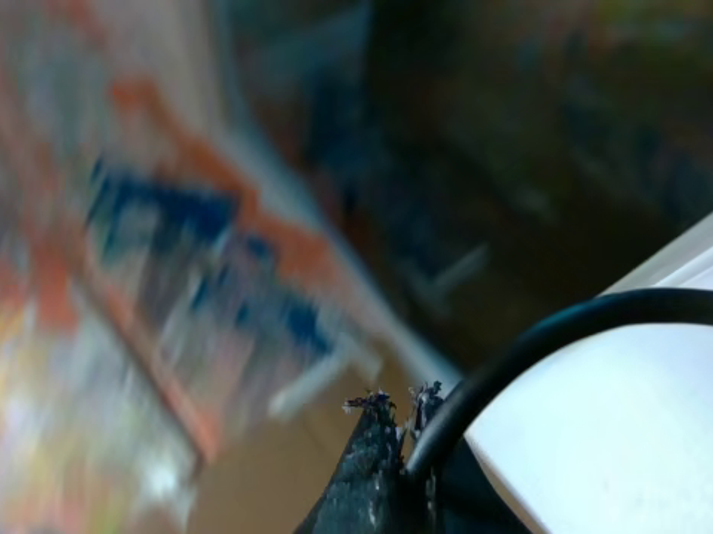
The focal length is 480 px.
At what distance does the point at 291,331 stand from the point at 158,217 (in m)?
0.432

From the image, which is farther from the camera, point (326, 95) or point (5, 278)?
point (326, 95)

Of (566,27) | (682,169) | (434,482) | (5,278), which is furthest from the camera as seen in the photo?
(566,27)

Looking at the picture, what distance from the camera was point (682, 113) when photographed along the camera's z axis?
1.375 meters

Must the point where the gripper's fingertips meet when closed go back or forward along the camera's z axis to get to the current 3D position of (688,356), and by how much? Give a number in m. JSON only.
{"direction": "forward", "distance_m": 0.319}

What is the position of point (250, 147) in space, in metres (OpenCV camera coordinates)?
(-0.277, -0.316, 1.296)

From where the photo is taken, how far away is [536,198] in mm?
1263

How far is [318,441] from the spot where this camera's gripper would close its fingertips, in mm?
963

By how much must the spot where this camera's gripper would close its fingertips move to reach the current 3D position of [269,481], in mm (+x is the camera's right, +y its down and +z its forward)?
(-175, 387, 866)

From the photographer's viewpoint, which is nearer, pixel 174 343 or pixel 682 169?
pixel 174 343

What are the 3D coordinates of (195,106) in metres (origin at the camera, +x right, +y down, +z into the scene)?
(-0.433, -0.438, 1.338)

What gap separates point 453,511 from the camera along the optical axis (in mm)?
61

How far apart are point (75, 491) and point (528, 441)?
0.839m

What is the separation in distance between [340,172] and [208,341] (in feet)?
1.758

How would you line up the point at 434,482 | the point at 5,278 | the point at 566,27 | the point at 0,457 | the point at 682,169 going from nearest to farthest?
the point at 434,482, the point at 0,457, the point at 5,278, the point at 682,169, the point at 566,27

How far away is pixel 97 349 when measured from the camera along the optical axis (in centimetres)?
105.2

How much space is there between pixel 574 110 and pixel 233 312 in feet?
3.704

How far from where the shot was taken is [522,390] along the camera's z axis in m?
0.715

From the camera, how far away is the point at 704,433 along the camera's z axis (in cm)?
44.6

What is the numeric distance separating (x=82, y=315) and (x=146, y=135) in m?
0.491

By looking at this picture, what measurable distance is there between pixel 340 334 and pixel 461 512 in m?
1.046

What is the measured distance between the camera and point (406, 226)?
3.973 ft

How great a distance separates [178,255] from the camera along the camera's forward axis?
1152mm

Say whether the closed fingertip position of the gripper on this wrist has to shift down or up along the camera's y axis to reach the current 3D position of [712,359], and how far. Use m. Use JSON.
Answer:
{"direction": "down", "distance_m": 0.047}

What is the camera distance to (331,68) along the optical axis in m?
1.421

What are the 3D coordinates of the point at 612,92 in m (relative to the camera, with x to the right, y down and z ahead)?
(0.798, -0.544, 1.430)

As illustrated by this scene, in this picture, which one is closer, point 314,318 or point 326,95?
point 314,318
